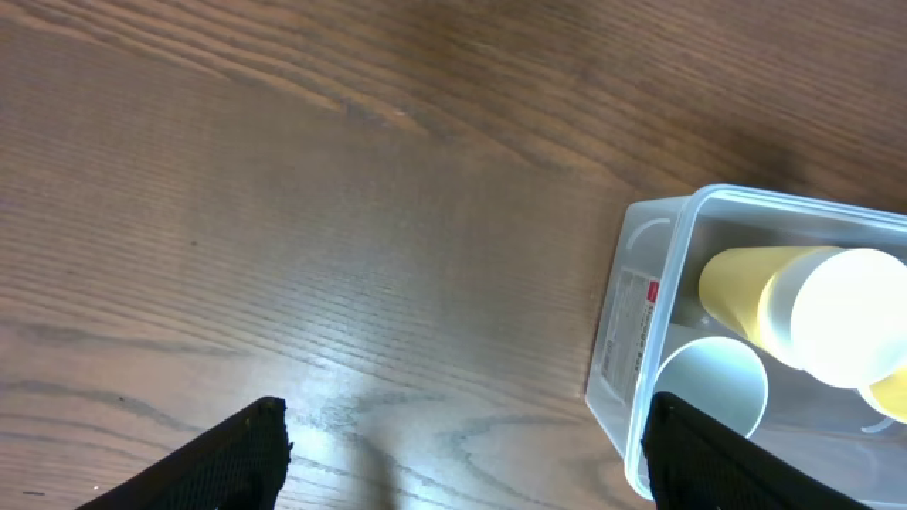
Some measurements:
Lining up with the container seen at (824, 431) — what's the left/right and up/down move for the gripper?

311 mm right and 231 mm down

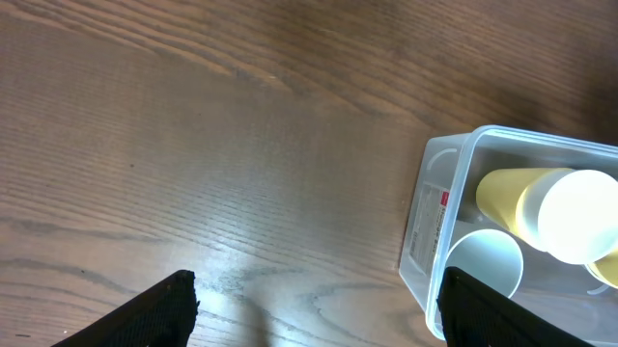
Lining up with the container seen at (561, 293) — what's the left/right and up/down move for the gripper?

311 mm right and 231 mm down

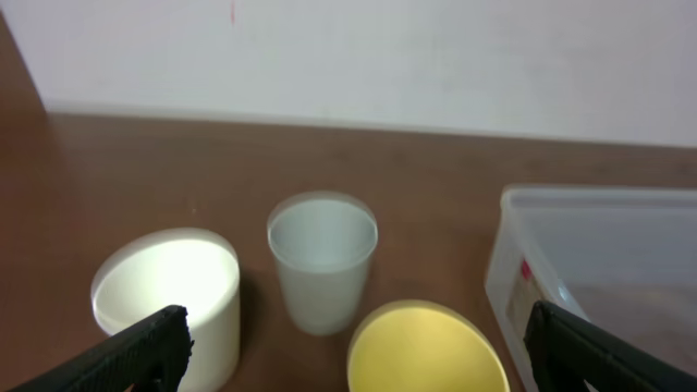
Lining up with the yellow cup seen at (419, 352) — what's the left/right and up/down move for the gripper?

40 mm right and 98 mm down

